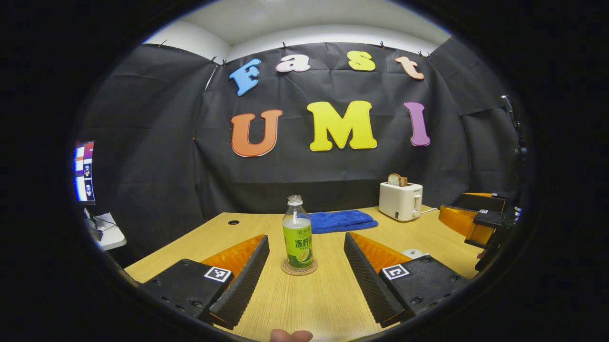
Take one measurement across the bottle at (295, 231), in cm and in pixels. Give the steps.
Real span ≈ 5.5 cm
Edge pixels: (283, 233), (311, 230)
Span in the image = √((311 - 283)² + (233 - 230)²) = 28 px
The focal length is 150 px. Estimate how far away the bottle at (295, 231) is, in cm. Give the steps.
Depth = focal length · real span / span in the image = 150 · 5.5 / 28 = 29.5 cm
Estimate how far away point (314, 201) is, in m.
0.70
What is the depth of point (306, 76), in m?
0.71
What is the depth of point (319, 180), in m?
0.69
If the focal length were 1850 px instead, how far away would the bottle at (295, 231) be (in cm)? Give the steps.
Depth = focal length · real span / span in the image = 1850 · 5.5 / 28 = 363.4 cm
